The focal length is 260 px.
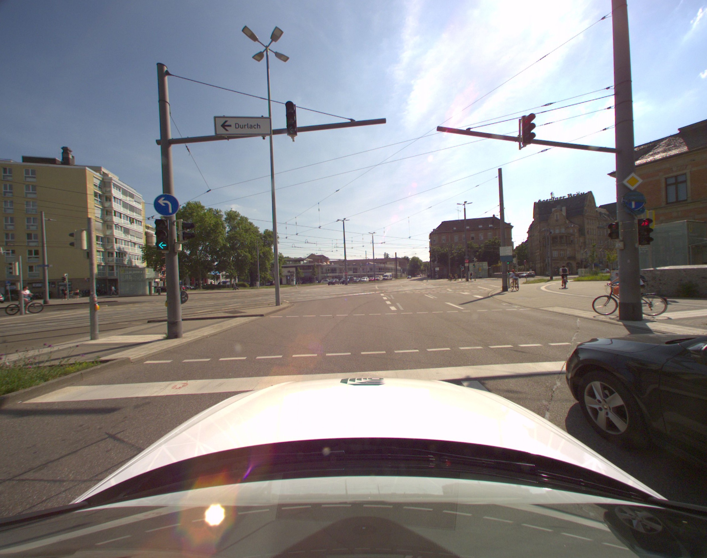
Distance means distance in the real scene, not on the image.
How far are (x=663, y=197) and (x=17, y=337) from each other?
42.7 metres

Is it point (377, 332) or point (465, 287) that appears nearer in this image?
point (377, 332)

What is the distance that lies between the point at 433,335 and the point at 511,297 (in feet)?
41.5

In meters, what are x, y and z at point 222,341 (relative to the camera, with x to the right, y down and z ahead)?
(-3.43, 1.60, 6.66)

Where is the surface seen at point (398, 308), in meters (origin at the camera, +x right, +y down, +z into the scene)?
(2.00, 1.55, 13.32)

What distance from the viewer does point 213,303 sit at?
66.3ft

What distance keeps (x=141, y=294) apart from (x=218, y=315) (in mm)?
38936

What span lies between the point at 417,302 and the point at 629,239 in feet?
57.7

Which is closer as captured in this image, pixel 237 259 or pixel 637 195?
pixel 637 195

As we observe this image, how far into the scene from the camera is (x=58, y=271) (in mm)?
45776

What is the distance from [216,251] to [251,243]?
9.23 metres

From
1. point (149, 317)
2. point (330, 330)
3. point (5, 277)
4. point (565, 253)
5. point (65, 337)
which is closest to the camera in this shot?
point (330, 330)

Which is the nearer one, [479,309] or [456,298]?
[479,309]

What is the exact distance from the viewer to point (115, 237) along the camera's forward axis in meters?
52.3

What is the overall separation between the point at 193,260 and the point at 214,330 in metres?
59.1

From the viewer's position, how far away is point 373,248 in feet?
254

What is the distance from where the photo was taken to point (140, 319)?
39.1ft

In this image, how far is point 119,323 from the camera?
11028 mm

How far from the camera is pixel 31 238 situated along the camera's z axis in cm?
4547

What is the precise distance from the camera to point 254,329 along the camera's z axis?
825 cm

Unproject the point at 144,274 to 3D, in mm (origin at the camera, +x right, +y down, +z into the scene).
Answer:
(-32158, -448, 39748)

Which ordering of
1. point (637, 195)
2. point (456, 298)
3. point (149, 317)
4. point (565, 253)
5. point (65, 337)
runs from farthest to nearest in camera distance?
point (565, 253) → point (637, 195) → point (456, 298) → point (149, 317) → point (65, 337)

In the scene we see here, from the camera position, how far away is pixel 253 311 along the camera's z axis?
1212cm
